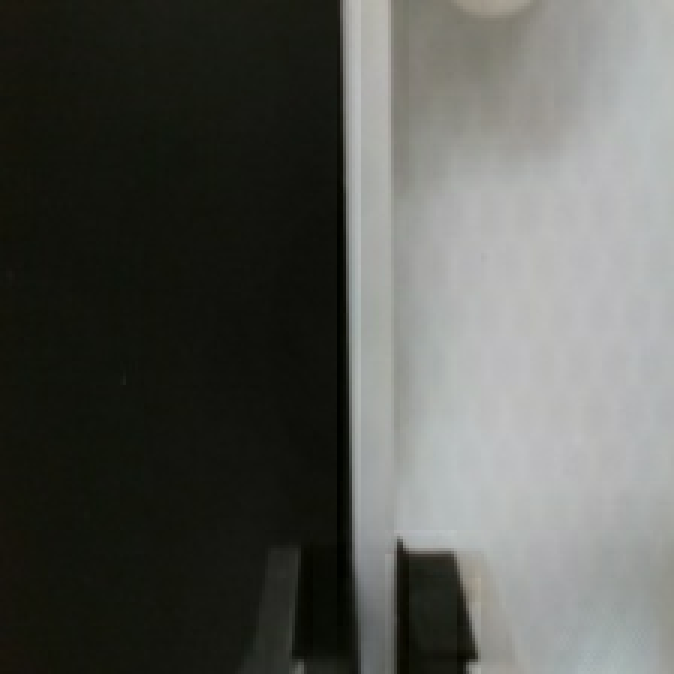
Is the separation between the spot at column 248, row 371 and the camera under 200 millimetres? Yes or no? yes
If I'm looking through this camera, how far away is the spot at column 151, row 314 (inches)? 4.1 inches
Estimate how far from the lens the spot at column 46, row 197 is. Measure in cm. 10.4 centimetres
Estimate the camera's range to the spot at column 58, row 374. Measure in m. 0.109 metres
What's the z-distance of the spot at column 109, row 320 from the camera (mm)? 106 millimetres
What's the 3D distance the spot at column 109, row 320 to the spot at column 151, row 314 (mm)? 10 millimetres
